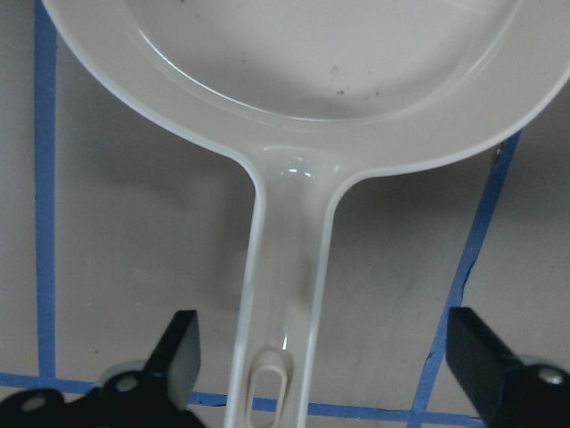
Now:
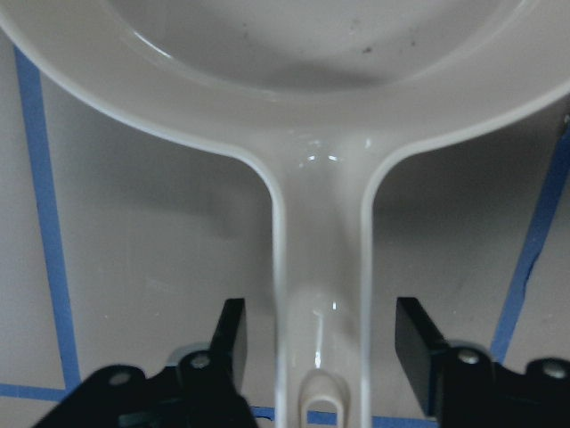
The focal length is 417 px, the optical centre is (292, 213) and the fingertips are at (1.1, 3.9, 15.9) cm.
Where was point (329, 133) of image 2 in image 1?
[307, 151]
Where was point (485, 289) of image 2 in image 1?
[431, 290]
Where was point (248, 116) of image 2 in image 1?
[245, 127]
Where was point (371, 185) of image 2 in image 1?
[335, 198]
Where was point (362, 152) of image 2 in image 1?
[331, 171]
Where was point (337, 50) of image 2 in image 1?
[317, 88]
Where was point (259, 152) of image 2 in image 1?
[252, 157]
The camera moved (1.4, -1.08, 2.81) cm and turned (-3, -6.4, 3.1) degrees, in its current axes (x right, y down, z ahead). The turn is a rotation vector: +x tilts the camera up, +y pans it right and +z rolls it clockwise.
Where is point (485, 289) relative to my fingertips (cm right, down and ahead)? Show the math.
In image 1: (431, 290)
Lens distortion: small
Without the rotation = (431, 290) rotated by (3, 6.4, -3.1) degrees = (487, 261)
Shift in y = 261 - 289 = -28 px
Pixels from centre = 261 - 213 = 48 px
Depth = (focal length · move down - pixels from centre · move ahead) / shift = (417 · (-1.08) - 48 · 2.81) / (-28) = (-450.36 - 134.88) / (-28) = -585.24 / (-28) = 20.9 cm
Right of the camera = (x - centre x) · depth / focal length = (485 - 292) · 20.9 / 417 = 9.7 cm
Down from the camera = (y - centre y) · depth / focal length = (289 - 213) · 20.9 / 417 = 3.8 cm
From the fingertips = (right, down, depth) - fingertips = (9.7, 3.8, 20.9) - (1.1, 3.9, 15.9) = (8.6, -0.1, 5.0) cm
If I closed now, would that point be between the fingertips? no
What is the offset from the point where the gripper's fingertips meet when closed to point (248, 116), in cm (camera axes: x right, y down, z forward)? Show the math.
In image 1: (245, 127)
Lens distortion: small
Without the rotation = (245, 127) rotated by (3, 6.4, -3.1) degrees = (286, 106)
Shift in x = 286 - 248 = 38 px
Pixels from centre = 286 - 292 = -6 px
Depth = (focal length · move right - pixels from centre · move ahead) / shift = (417 · 1.4 - (-6) · 2.81) / 38 = (583.8 - (-16.86)) / 38 = 600.66 / 38 = 15.8 cm
Right of the camera = (x - centre x) · depth / focal length = (248 - 292) · 15.8 / 417 = -1.7 cm
Down from the camera = (y - centre y) · depth / focal length = (116 - 213) · 15.8 / 417 = -3.7 cm
From the fingertips = (right, down, depth) - fingertips = (-1.7, -3.7, 15.8) - (1.1, 3.9, 15.9) = (-2.8, -7.6, -0.1) cm
If I closed now, would that point be between the fingertips? no
